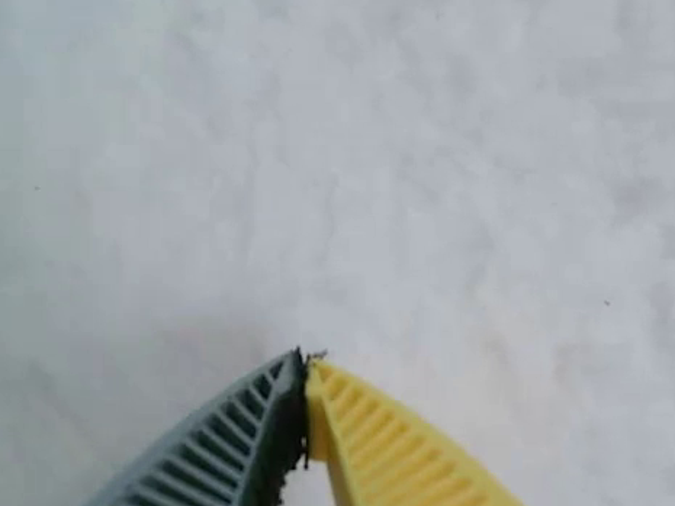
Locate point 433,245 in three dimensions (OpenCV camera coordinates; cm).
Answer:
(2.1, -0.2, 14.4)

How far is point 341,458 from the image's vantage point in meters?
0.100

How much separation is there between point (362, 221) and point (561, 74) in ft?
0.187

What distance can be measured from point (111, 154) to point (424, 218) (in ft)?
0.240

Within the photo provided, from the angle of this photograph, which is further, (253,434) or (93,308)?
(93,308)

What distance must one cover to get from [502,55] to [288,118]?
52 mm

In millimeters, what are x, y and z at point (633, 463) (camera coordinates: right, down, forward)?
(61, 43, 134)

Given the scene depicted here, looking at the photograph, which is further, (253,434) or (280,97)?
(280,97)

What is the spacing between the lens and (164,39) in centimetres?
15.7

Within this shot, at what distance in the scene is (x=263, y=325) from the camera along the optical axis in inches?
5.63

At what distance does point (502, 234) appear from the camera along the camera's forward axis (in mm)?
144

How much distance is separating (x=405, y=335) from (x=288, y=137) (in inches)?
2.07

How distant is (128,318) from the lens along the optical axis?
0.145 metres

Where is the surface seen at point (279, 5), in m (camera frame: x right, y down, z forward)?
(-0.014, -0.059, 0.157)

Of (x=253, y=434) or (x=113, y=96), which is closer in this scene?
(x=253, y=434)

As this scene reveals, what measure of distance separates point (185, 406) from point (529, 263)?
0.265ft

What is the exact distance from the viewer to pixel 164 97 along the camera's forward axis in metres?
0.154

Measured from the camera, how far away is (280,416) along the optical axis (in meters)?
0.110

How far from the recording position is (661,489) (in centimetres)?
13.3

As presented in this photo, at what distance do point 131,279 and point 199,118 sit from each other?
0.131ft

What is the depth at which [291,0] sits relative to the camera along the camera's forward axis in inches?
6.19
